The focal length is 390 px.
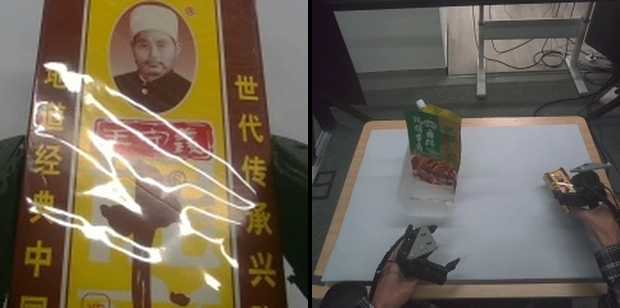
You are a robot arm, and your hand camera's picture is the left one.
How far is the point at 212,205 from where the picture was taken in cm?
8.2

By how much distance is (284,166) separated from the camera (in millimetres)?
85

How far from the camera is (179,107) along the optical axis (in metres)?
0.087

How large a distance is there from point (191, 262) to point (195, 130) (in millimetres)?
28

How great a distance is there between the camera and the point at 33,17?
6.61 inches

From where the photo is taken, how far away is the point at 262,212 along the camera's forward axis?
8.4 centimetres

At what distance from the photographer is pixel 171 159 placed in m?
0.083

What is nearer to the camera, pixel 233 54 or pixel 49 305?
pixel 49 305

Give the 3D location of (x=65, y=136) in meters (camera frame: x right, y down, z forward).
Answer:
(-0.019, -0.004, 0.082)

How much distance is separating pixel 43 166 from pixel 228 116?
0.042 meters

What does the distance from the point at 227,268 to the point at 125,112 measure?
3.8 cm

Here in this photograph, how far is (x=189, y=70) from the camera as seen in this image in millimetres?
90

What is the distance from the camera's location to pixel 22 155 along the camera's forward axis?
0.268 ft

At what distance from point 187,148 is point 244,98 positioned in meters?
0.018

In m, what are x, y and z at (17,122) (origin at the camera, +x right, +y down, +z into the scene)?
(-0.055, -0.013, 0.148)

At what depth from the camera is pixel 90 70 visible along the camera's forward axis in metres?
0.087

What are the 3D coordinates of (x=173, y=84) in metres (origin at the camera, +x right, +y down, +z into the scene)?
(0.004, -0.016, 0.088)
